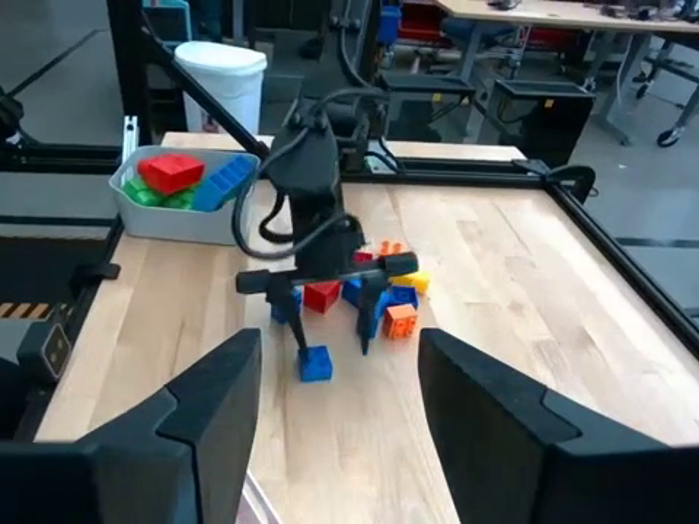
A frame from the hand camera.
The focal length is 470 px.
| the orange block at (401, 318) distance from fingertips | 44 cm |
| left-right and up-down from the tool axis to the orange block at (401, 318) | 11 cm right, then 19 cm down |
